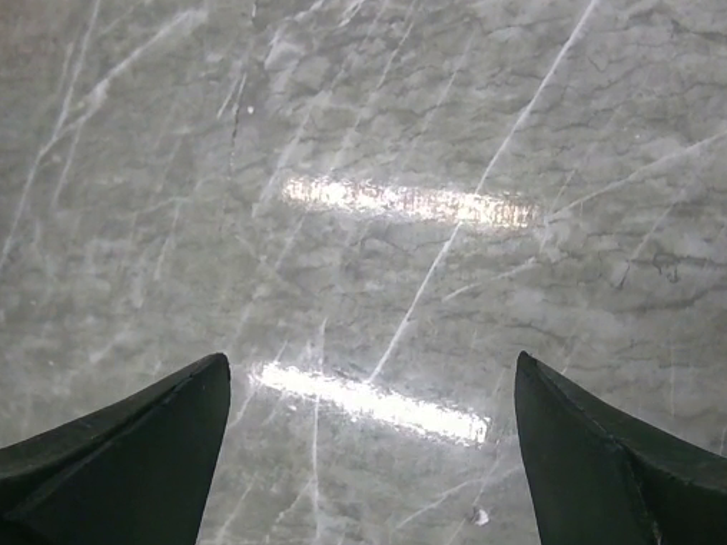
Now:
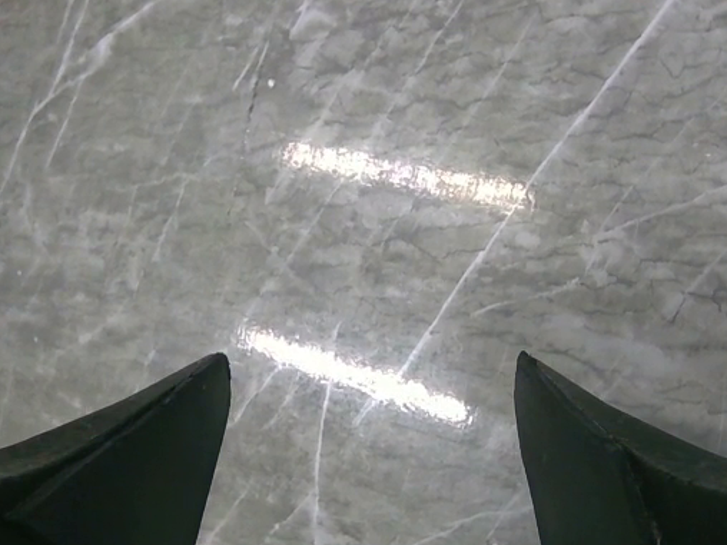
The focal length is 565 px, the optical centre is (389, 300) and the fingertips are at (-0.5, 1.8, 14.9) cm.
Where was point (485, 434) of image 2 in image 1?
[464, 407]
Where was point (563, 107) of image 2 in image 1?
[507, 107]
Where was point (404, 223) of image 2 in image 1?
[377, 223]
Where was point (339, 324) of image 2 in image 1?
[325, 320]
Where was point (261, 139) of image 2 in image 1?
[244, 160]
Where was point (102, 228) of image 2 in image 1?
[106, 254]
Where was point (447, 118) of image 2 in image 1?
[407, 125]
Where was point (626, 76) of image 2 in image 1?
[559, 74]
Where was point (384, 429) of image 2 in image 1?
[373, 413]
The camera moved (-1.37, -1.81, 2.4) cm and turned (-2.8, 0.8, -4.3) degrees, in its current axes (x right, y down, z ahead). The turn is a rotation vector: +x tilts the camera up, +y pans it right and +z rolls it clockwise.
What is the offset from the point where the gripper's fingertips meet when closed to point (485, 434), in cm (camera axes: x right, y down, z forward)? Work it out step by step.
In image 1: (464, 407)
Lens distortion: small
Corrected for the turn = (464, 407) rotated by (2.8, -0.8, 4.3) degrees = (448, 383)
Shift in y = 383 - 434 = -51 px
Pixels from centre = 383 - 300 = 83 px
Depth = (focal length * move down - pixels from centre * move ahead) / shift = (565 * (-1.81) - 83 * 2.4) / (-51) = (-1022.65 - 199.2) / (-51) = -1221.85 / (-51) = 24.0 cm
Right of the camera = (x - centre x) * depth / focal length = (485 - 389) * 24.0 / 565 = 4.1 cm
Down from the camera = (y - centre y) * depth / focal length = (434 - 300) * 24.0 / 565 = 5.7 cm
Offset = (right, down, depth) - fingertips = (4.1, 5.7, 24.0) - (-0.5, 1.8, 14.9) = (4.6, 3.9, 9.1) cm
Between the fingers? no
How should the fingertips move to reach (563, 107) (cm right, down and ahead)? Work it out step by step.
In image 1: (507, 107)
Lens distortion: small
Corrected for the turn = (507, 107) rotated by (2.8, -0.8, 4.3) degrees = (516, 86)
Shift in x = 516 - 563 = -47 px
Pixels from centre = 516 - 389 = 127 px
Depth = (focal length * move right - pixels from centre * move ahead) / shift = (565 * (-1.37) - 127 * 2.4) / (-47) = (-774.05 - 304.8) / (-47) = -1078.85 / (-47) = 23.0 cm
Right of the camera = (x - centre x) * depth / focal length = (563 - 389) * 23.0 / 565 = 7.1 cm
Down from the camera = (y - centre y) * depth / focal length = (107 - 300) * 23.0 / 565 = -7.9 cm
Offset = (right, down, depth) - fingertips = (7.1, -7.9, 23.0) - (-0.5, 1.8, 14.9) = (7.6, -9.7, 8.1) cm
Between the fingers? no
